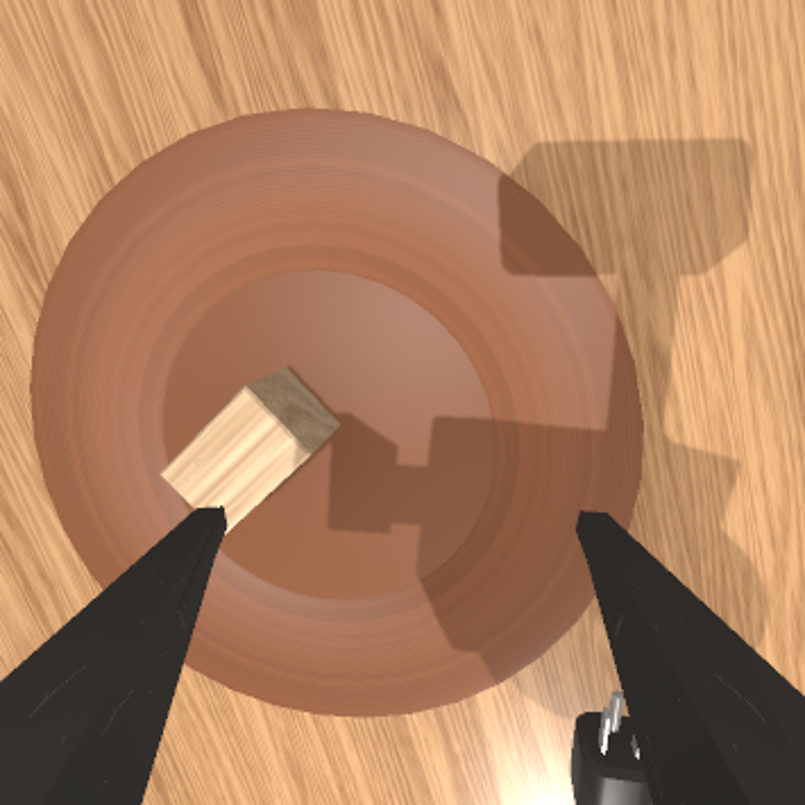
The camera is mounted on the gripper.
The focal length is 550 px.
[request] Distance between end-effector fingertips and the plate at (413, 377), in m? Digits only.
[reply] 0.091
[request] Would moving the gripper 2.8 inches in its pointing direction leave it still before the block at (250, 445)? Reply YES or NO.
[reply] NO.
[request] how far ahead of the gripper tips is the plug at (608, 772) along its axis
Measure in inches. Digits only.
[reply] 0.4
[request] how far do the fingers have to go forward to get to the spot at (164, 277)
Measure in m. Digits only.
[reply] 0.109
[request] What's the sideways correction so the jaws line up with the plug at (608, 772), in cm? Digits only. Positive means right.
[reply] 7.8
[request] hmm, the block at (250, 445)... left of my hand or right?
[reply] left
